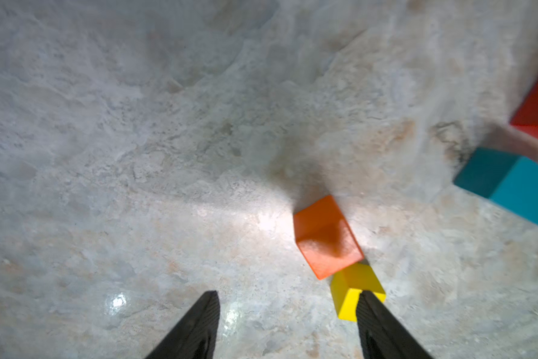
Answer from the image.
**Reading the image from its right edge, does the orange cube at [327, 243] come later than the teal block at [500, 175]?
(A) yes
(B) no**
(A) yes

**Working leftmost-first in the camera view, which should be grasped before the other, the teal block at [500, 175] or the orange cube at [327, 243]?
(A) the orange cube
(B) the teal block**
(A) the orange cube

